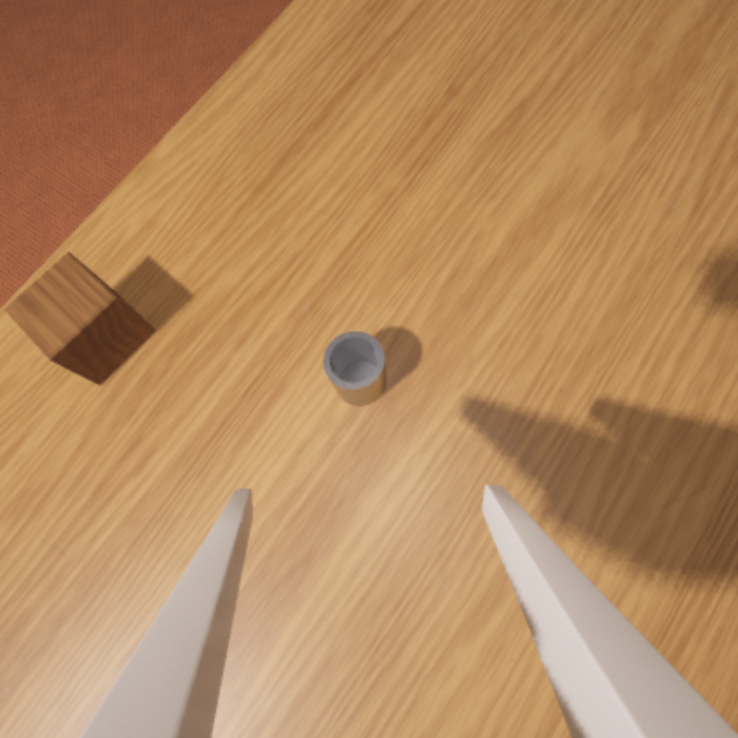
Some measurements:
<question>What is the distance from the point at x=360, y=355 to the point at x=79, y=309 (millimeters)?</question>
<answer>151mm.</answer>
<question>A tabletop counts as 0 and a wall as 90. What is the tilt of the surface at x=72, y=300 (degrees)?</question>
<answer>0 degrees.</answer>
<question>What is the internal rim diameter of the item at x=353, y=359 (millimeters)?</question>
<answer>24mm.</answer>
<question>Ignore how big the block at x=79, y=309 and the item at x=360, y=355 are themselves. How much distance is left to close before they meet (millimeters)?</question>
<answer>115mm.</answer>
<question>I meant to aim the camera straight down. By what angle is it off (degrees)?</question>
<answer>20 degrees.</answer>
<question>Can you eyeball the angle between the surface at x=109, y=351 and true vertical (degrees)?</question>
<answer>0 degrees.</answer>
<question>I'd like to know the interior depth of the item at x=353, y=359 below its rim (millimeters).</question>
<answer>32mm.</answer>
